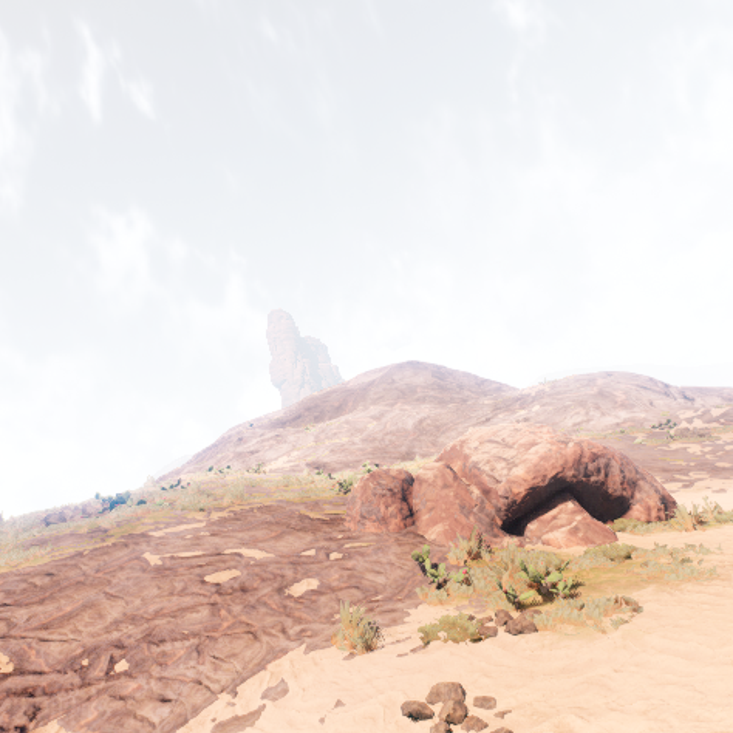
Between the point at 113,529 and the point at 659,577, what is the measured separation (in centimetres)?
863

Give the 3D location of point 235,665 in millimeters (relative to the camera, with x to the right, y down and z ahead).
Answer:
(-1294, 3004, 4716)

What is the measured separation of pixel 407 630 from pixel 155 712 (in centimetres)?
240

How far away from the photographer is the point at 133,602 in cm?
586

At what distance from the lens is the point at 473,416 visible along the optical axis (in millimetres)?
31089

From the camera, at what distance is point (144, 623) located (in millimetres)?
5408

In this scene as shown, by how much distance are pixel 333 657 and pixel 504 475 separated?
4.37m

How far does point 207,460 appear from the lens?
36.9m

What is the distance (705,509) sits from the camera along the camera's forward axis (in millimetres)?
7327

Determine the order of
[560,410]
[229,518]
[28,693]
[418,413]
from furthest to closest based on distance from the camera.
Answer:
[418,413] > [560,410] > [229,518] > [28,693]

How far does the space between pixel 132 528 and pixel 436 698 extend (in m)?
7.20

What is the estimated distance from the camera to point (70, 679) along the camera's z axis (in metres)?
4.57

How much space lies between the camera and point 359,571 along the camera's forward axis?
6585mm

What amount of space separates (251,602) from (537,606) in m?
3.34

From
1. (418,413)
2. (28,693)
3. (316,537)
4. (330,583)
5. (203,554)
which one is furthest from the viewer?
(418,413)

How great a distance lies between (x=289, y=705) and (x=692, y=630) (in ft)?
10.8

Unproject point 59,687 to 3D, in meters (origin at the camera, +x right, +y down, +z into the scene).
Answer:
(-2.85, 3.01, 4.47)

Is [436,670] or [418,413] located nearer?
[436,670]

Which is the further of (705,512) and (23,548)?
(23,548)

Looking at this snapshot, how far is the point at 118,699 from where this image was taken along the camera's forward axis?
169 inches

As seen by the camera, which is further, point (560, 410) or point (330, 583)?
point (560, 410)

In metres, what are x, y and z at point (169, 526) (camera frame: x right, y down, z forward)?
(-3.51, 2.93, 8.80)

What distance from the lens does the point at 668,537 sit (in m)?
6.61
